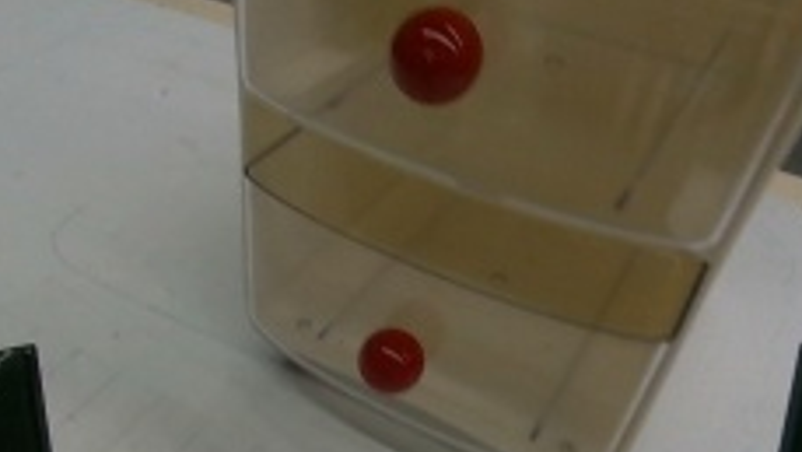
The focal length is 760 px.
How wide does the hand have to open to take the red ball @ (436, 43)?
The red ball @ (436, 43) is approximately 17 mm in width.
